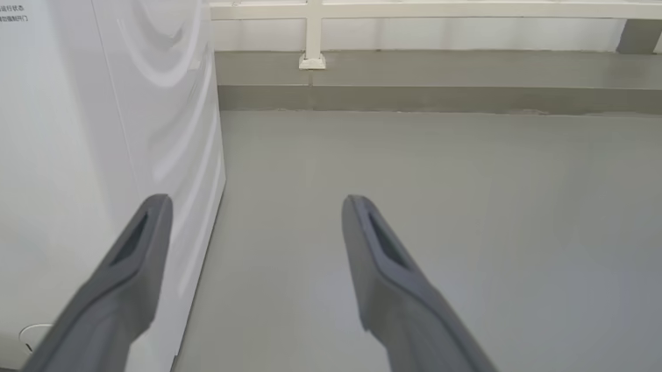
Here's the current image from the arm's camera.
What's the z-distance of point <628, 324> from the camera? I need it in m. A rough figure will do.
Depth: 0.65 meters.

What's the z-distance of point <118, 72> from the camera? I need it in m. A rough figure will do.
Depth: 0.32 meters.

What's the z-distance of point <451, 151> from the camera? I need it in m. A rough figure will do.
Depth: 0.99 meters.

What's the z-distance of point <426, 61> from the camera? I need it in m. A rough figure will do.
Depth: 1.22 meters.

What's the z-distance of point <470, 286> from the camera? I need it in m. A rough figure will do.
Depth: 0.69 meters.

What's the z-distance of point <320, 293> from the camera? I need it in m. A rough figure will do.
Depth: 0.65 meters.

